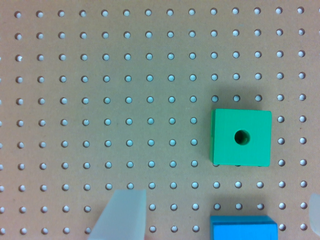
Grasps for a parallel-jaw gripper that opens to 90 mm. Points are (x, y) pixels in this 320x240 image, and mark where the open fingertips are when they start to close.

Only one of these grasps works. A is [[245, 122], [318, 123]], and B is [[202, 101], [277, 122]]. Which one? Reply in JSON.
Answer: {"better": "B", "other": "finger_hits_object"}

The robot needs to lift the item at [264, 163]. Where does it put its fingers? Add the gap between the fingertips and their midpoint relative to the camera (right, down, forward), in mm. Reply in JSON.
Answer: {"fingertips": [[201, 134], [273, 138]], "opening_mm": 83, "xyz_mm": [88, 19, 352]}

